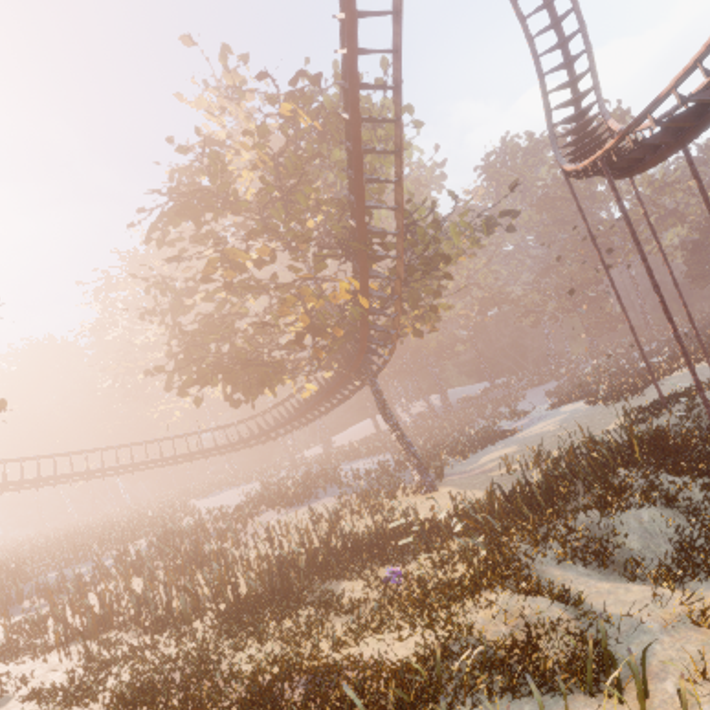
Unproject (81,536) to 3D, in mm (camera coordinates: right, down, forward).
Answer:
(-18246, 12395, 39162)

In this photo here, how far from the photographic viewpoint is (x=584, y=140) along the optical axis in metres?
25.1

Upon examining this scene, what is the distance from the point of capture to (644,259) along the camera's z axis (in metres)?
16.7

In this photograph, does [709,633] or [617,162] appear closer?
[709,633]

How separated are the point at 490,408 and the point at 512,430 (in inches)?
1033

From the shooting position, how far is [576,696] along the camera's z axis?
8.00 metres

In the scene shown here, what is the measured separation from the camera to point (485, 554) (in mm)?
14101

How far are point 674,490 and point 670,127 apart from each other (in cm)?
920

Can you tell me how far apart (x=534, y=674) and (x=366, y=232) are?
16.5m

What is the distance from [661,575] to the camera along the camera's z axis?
11018 millimetres

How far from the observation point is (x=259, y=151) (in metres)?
25.8

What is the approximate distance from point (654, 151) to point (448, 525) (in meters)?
12.3

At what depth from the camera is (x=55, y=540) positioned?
41.2 m

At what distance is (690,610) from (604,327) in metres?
73.3

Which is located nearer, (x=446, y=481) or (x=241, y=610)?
(x=241, y=610)

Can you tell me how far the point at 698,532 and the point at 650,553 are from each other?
1.62 m

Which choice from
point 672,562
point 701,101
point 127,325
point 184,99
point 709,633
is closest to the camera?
point 709,633

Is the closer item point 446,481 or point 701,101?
point 701,101

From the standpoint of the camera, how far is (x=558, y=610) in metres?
9.91

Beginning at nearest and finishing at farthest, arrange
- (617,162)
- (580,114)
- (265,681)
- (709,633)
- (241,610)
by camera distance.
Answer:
(709,633)
(265,681)
(241,610)
(617,162)
(580,114)

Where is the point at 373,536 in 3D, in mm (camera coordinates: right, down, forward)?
(669, 6263, 19333)

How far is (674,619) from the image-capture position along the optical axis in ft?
31.1

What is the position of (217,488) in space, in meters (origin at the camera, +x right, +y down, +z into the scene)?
(-12.37, 12.45, 52.99)
